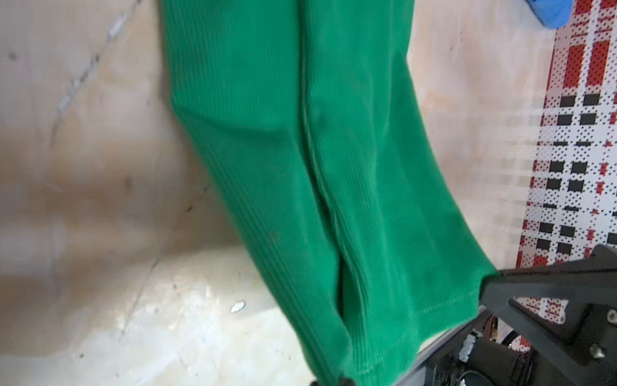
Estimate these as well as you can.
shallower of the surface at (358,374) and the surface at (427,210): The surface at (358,374).
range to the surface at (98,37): 10.9 cm.
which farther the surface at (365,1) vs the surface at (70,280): The surface at (365,1).
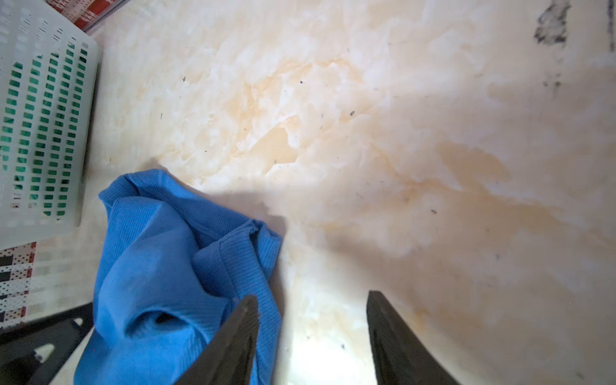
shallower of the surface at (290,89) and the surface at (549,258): The surface at (549,258).
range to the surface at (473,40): 9.8 cm.
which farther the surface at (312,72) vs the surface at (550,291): The surface at (312,72).
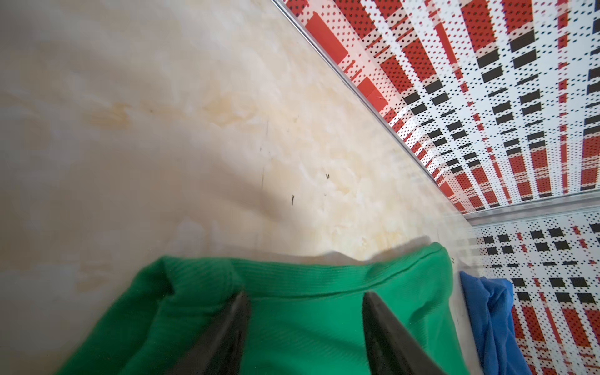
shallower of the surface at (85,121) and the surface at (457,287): The surface at (85,121).
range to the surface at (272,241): 12.3 cm.
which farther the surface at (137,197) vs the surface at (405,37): The surface at (405,37).
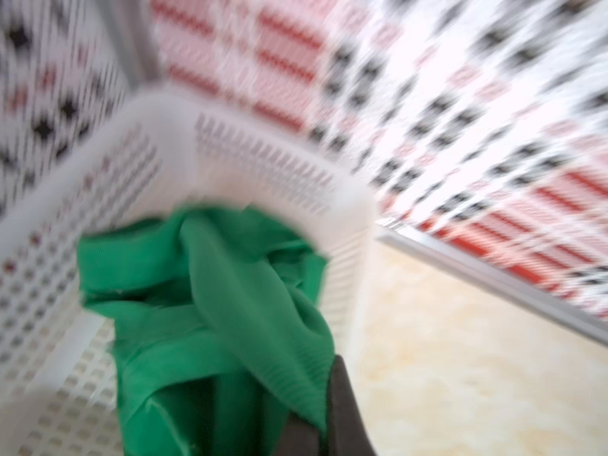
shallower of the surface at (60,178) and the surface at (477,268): The surface at (60,178).
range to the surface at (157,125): 27.0 cm.
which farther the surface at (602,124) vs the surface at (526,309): The surface at (526,309).
